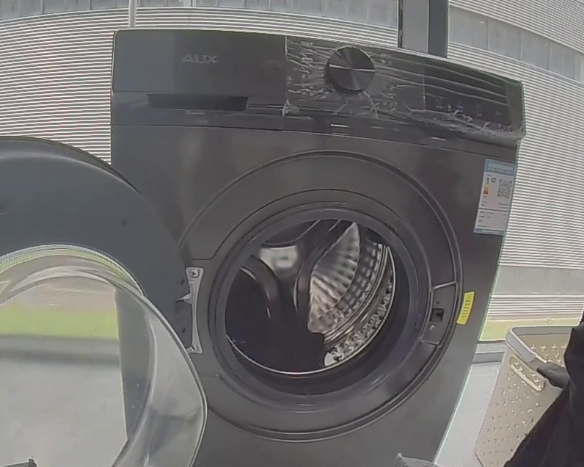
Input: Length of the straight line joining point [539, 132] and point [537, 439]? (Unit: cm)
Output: 106.1
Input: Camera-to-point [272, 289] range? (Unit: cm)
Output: 82.0
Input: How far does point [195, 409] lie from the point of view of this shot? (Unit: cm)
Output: 33.9
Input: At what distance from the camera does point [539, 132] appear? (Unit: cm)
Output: 128.7
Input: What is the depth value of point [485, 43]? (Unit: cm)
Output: 115.4
